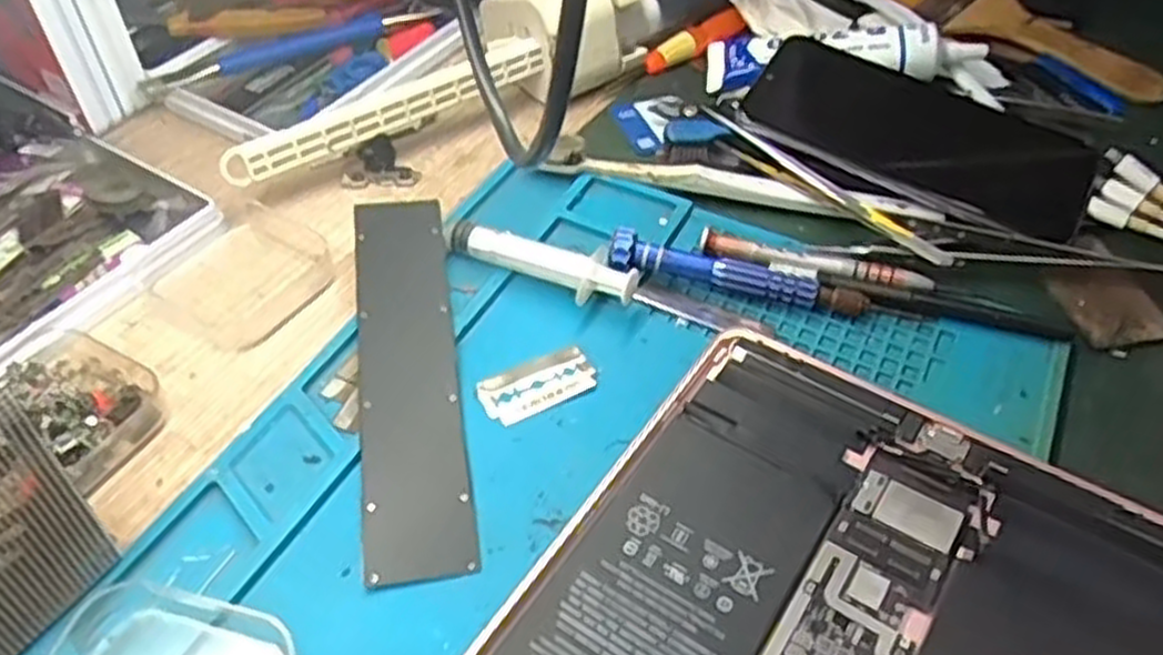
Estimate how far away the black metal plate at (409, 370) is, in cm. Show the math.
Edge pixels: (397, 202), (424, 581)
Real size ≈ 13.8 cm
Size in pixels = sqrt((424 - 397)^2 + (581 - 202)^2) = 380 px
Focal length ≈ 890 px
Distance from the camera = focal length * real size / size in pixels = 890 * 13.8 / 380 = 32.3 cm
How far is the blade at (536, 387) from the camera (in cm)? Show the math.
Edge pixels: (483, 410), (595, 367)
Real size ≈ 4.4 cm
Size in pixels = sqrt((595 - 483)^2 + (410 - 367)^2) = 120 px
Distance from the camera = focal length * real size / size in pixels = 890 * 4.4 / 120 = 32.6 cm
